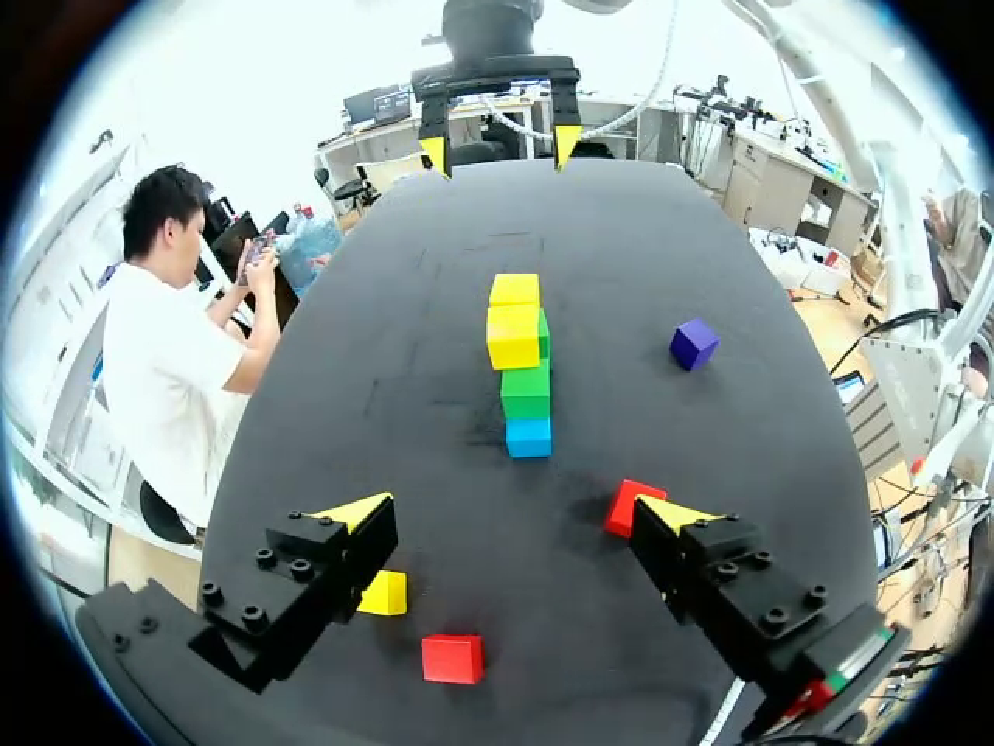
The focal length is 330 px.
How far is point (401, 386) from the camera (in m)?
0.290
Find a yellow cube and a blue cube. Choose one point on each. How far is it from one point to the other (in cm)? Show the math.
Yellow cube: pixel (513, 325), depth ≈ 19.5 cm
Blue cube: pixel (530, 435), depth ≈ 21.6 cm
Offset across the image ≈ 7.1 cm
Depth offset = 21.6 - 19.5 = 2.1 cm
Distance = sqrt(offset across the image^2 + depth offset^2) = sqrt(7.1^2 + 2.1^2) = 7.4 cm
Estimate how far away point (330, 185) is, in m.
1.967
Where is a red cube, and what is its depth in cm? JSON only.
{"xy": [451, 656], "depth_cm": 13.7}
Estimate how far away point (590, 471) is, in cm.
22.8
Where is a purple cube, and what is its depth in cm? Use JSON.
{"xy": [695, 342], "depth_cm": 24.7}
